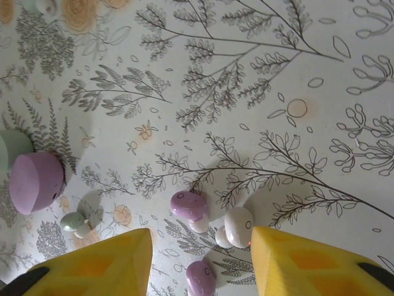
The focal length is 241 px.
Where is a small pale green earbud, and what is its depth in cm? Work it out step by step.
Position in the image: (72, 221)
Opposite edges: (64, 229), (80, 213)
Apparent size = sqrt((80 - 64)^2 + (229 - 213)^2) = 23 px
Actual size ≈ 1.8 cm
Depth = focal length * actual size / apparent size = 241 * 1.8 / 23 = 18.9 cm
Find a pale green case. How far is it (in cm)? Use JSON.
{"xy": [11, 149], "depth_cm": 21.2}
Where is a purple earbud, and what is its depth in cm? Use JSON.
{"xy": [188, 204], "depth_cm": 13.8}
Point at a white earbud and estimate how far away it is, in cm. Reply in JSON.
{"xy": [238, 225], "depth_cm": 12.6}
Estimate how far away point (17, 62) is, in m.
0.227
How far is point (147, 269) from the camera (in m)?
0.086
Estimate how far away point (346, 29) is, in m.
0.102
